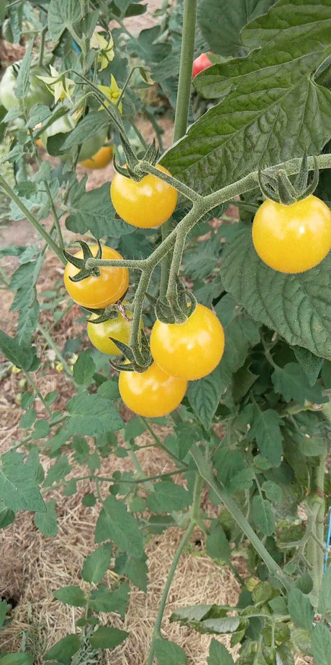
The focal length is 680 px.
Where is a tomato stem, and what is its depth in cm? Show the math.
Location: (238, 515)
Edge pixels: (191, 447), (288, 589)
Apparent span = √((288 - 191)² + (589 - 447)²) = 172 px
Physical span ≈ 10.0 cm
Depth = focal length · physical span / apparent span = 680 · 10.0 / 172 = 39.5 cm
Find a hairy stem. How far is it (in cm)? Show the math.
Location: (318, 527)
Edge pixels: (315, 595), (325, 449)
Apparent span = √((325 - 315)² + (595 - 449)²) = 146 px
Physical span ≈ 10.3 cm
Depth = focal length · physical span / apparent span = 680 · 10.3 / 146 = 48.0 cm
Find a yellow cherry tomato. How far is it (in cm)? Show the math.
Location: (189, 344)
Edge pixels: (154, 360), (222, 330)
Apparent span = √((222 - 154)² + (360 - 330)²) = 74 px
Physical span ≈ 2.9 cm
Depth = focal length · physical span / apparent span = 680 · 2.9 / 74 = 26.6 cm
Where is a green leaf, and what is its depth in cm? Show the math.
Location: (95, 215)
Edge pixels: (71, 202), (131, 232)
Apparent span = √((131 - 71)² + (232 - 202)²) = 67 px
Physical span ≈ 3.4 cm
Depth = focal length · physical span / apparent span = 680 · 3.4 / 67 = 34.5 cm
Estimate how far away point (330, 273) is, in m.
0.269
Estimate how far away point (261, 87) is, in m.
0.254
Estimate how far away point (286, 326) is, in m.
0.268
